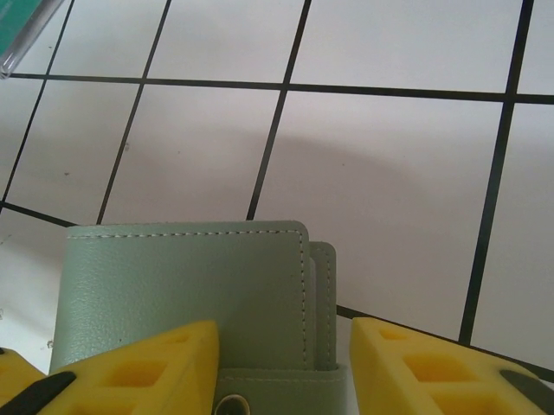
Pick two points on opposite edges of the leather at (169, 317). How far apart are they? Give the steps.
Actual span: about 7.4 cm
Endpoints: (57, 317), (334, 317)
Span in pixels = 334 - 57 = 277 px
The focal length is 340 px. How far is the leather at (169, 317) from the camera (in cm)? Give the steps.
Distance from the camera = focal length * actual span / span in pixels = 340 * 7.4 / 277 = 9.1 cm
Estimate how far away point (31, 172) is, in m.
0.240
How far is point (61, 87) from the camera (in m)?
0.247
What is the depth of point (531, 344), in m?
0.118
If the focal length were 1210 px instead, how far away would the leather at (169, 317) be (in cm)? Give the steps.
Distance from the camera = focal length * actual span / span in pixels = 1210 * 7.4 / 277 = 32.3 cm
